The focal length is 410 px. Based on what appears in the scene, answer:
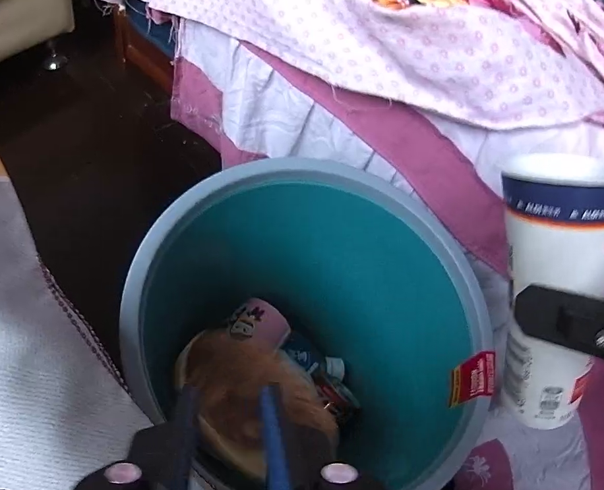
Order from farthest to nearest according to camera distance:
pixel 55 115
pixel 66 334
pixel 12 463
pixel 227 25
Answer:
pixel 55 115 > pixel 227 25 > pixel 66 334 > pixel 12 463

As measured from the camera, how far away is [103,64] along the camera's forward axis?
964 millimetres

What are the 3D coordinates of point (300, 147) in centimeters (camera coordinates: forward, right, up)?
(42.3, 0.0, 10.3)

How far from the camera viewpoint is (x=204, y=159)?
85.9 cm

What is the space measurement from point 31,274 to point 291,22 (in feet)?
0.91

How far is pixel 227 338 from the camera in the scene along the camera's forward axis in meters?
0.32

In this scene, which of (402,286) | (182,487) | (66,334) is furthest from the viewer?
(402,286)

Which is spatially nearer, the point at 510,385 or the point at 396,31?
the point at 510,385

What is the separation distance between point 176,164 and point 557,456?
84.4cm

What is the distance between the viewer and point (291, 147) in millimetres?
428

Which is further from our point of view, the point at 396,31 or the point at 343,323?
the point at 343,323

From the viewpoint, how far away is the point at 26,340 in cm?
12.8

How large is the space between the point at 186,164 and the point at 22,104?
51.1 centimetres

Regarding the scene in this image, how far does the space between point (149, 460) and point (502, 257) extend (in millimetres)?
299

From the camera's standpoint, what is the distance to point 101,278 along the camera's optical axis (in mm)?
687

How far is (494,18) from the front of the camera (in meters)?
0.22

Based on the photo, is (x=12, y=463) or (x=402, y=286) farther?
(x=402, y=286)

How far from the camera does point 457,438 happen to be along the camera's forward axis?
8.35 inches

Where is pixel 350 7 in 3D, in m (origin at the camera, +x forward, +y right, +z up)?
(0.265, 0.044, 0.177)

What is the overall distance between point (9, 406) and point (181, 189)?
73.7cm

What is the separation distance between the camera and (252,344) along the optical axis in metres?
0.33

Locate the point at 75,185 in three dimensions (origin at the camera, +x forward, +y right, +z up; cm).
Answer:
(77.0, -47.9, 14.2)

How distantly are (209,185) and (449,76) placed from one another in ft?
0.59
